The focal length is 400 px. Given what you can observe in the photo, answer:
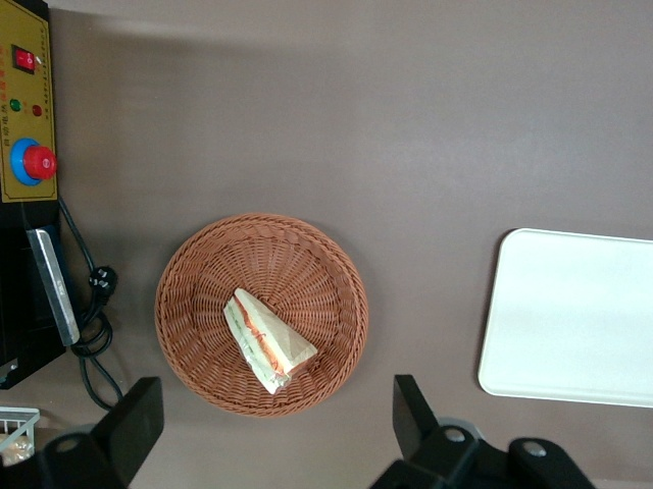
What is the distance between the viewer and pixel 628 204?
0.575 m

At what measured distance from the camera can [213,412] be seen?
62.5cm

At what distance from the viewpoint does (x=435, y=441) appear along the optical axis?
0.336ft

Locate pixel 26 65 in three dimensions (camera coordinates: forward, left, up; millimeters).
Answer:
(479, 368, 224)

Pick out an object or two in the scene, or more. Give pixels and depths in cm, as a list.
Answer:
- basket [205,295]: 57.6 cm
- sandwich [267,341]: 50.2 cm
- tabletop [408,122]: 55.4 cm
- tray [571,317]: 60.1 cm

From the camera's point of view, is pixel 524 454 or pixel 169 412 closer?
pixel 524 454

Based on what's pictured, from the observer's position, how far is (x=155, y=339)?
1.977 ft

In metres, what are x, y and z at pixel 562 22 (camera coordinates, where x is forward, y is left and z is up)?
(0.534, -0.317, 0.308)

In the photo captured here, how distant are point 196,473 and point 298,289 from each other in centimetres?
36.1

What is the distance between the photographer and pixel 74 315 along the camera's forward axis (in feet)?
1.852

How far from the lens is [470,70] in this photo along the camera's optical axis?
543 mm

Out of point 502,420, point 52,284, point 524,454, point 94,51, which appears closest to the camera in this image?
point 524,454

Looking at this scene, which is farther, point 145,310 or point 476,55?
point 145,310

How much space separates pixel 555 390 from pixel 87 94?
2.697ft

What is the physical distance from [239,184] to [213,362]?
0.265 meters

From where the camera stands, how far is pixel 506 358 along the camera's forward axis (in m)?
0.610

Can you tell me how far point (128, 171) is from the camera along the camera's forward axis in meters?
0.561

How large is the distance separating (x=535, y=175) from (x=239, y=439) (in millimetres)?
608
